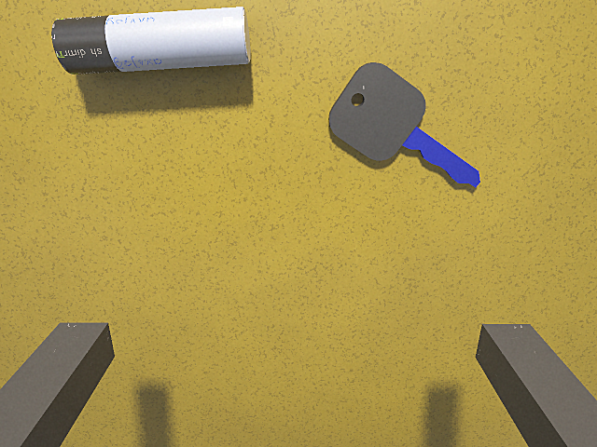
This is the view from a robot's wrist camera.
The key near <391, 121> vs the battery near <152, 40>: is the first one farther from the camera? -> yes
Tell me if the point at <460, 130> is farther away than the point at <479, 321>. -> no
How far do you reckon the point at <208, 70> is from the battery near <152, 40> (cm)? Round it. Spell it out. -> two centimetres
